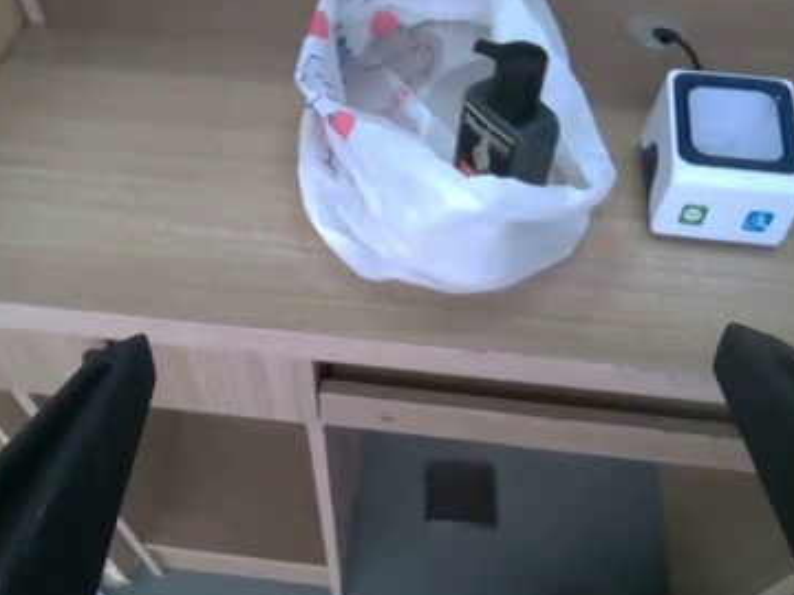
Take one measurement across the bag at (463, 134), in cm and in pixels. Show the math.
True size ≈ 21.4 cm
Edges: (301, 134), (598, 134)
Size in the image = 598 − 301 = 297 px
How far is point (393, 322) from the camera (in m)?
0.486
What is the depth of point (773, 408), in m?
0.113
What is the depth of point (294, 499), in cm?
105.7
